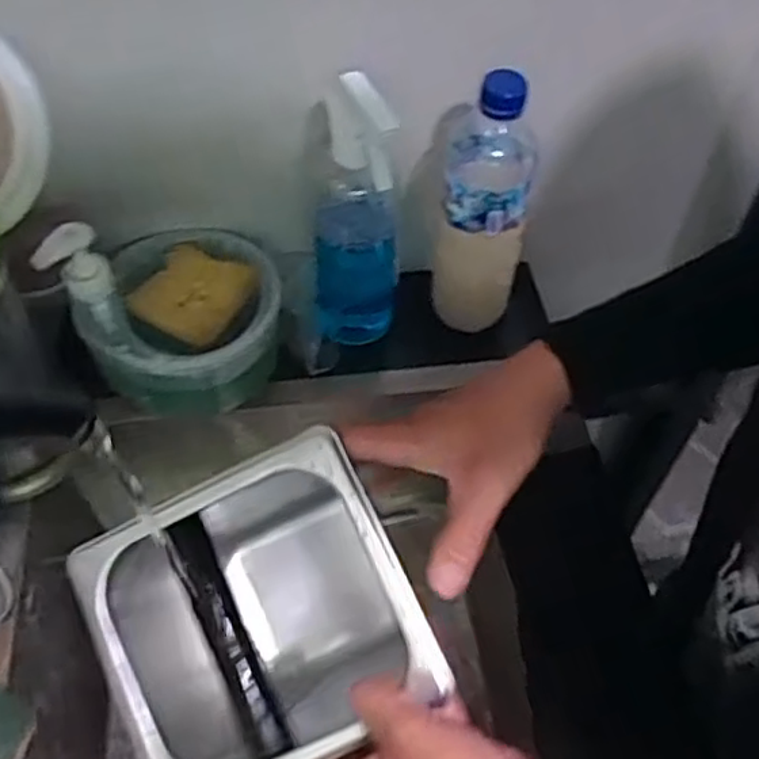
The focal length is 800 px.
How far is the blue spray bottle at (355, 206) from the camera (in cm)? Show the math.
Endpoints: (355, 70), (355, 345)
Physical size ≈ 20.4 cm
Size in the image = 345 - 70 = 275 px
Depth = focal length × physical size / size in the image = 800 × 20.4 / 275 = 59.3 cm
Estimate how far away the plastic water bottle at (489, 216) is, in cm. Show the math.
Endpoints: (506, 67), (459, 331)
Physical size ≈ 20.6 cm
Size in the image = √((506 - 459)² + (331 - 67)²) = 268 px
Depth = focal length × physical size / size in the image = 800 × 20.6 / 268 = 61.5 cm
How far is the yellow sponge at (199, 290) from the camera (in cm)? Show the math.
Endpoints: (237, 260), (177, 340)
Physical size ≈ 7.8 cm
Size in the image = √((237 - 177)² + (340 - 260)²) = 100 px
Depth = focal length × physical size / size in the image = 800 × 7.8 / 100 = 62.4 cm
